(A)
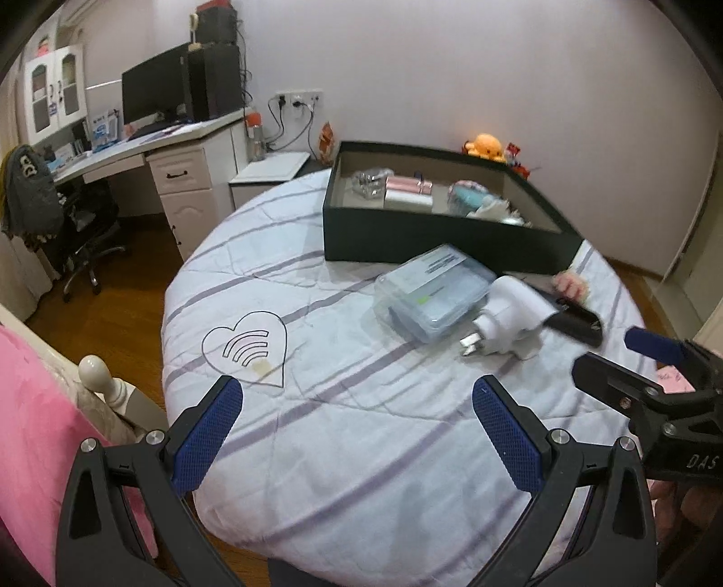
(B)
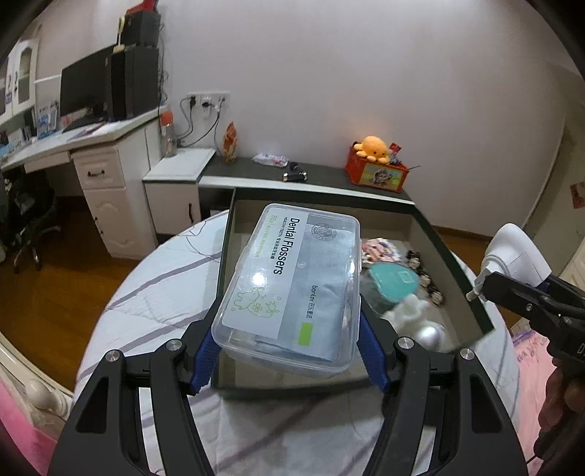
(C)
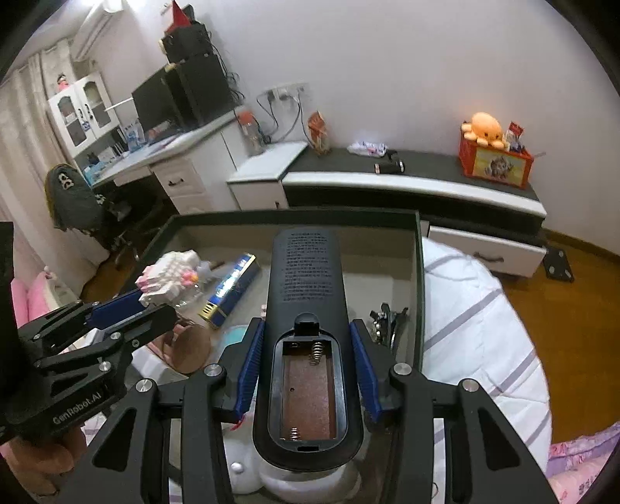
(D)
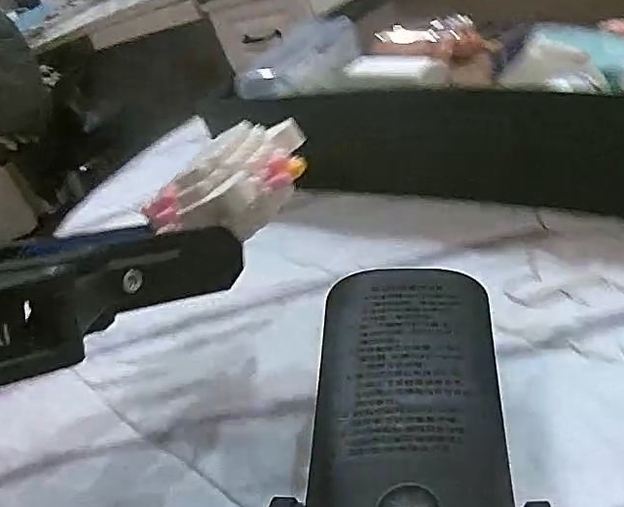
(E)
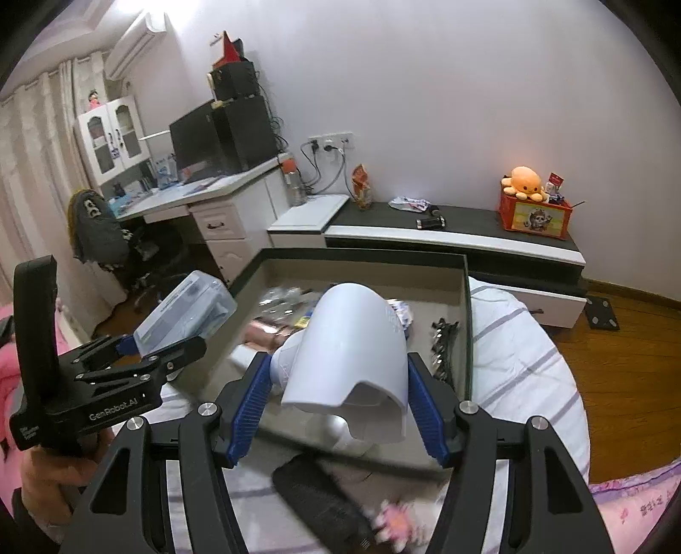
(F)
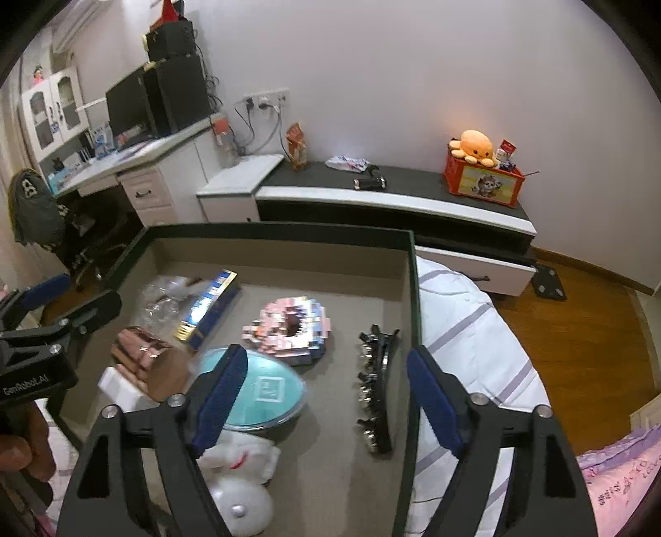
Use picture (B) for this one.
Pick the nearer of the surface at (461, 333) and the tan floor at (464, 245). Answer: The surface at (461, 333).
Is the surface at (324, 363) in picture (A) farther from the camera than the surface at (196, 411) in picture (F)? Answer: Yes.
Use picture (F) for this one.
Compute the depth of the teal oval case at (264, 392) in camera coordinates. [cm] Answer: 13.7 cm.
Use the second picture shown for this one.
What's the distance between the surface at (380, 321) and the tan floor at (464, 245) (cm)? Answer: 228.4 cm.
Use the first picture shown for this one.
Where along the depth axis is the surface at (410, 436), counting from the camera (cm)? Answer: 14.5 cm.
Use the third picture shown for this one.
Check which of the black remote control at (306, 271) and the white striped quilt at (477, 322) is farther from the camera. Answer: The white striped quilt.
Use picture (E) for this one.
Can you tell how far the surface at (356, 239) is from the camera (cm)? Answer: 110.3 cm.
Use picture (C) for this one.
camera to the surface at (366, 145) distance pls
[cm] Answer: 105.2 cm.
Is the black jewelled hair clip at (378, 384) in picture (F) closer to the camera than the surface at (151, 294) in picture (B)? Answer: Yes.
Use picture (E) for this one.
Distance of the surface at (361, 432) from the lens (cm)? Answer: 10.3 cm.
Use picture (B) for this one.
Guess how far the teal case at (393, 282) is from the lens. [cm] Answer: 21.7 cm.
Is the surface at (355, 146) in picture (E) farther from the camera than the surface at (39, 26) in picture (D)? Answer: No.
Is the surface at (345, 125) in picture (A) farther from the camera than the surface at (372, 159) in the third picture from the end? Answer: Yes.
